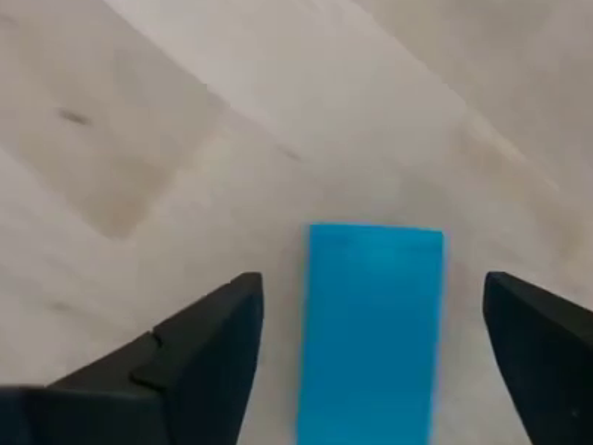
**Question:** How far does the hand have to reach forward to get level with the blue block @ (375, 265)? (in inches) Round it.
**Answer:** ~1 inch

